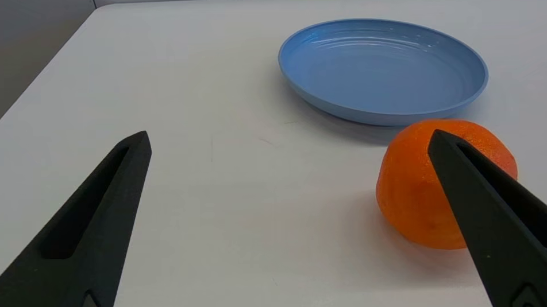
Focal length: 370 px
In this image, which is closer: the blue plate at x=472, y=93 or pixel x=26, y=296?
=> pixel x=26, y=296
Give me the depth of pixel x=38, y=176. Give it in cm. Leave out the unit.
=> 29
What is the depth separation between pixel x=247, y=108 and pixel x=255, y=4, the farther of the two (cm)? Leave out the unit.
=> 21
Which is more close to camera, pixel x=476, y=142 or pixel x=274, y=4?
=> pixel x=476, y=142
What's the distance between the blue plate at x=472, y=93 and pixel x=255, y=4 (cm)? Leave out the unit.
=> 36
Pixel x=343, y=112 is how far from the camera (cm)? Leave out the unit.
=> 31
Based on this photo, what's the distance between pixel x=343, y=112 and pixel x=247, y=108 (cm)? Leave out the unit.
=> 10
